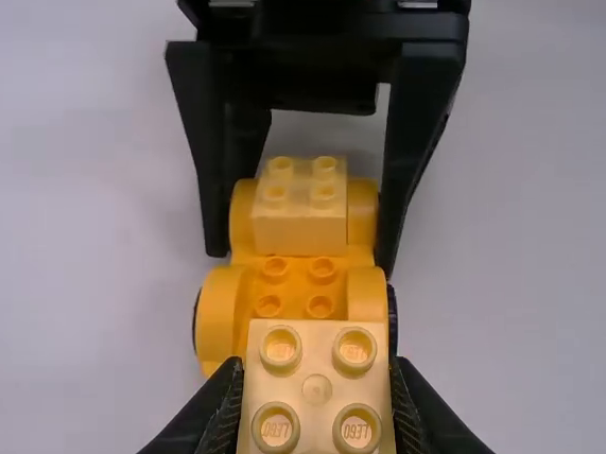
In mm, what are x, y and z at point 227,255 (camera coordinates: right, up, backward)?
(-32, -12, -179)

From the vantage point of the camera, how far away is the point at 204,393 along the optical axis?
2.91 inches

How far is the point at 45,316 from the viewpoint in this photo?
0.17 meters

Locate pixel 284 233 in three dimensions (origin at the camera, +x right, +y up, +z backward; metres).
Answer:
(-0.006, -0.002, -0.135)

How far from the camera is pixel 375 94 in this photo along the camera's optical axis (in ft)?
0.58

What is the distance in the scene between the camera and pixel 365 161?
0.698 ft

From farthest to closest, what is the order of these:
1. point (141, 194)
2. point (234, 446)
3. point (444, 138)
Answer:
point (444, 138) > point (141, 194) > point (234, 446)

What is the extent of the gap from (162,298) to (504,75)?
238 mm

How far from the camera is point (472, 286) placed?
0.17 m

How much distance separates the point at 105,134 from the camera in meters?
0.23

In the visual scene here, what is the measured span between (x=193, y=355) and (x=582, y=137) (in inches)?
8.98

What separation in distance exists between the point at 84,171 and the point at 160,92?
68 millimetres

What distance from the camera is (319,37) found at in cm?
13.4

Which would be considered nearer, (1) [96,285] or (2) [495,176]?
(1) [96,285]

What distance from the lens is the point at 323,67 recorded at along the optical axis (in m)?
0.16

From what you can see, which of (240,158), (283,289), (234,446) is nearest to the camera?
(234,446)

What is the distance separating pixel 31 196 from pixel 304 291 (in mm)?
153

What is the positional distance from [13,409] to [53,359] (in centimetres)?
1.9

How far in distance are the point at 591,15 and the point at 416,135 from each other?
27.5 cm

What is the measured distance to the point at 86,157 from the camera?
21.6 cm

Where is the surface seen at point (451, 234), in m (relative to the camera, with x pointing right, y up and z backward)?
(0.067, -0.004, -0.186)

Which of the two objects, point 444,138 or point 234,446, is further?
point 444,138
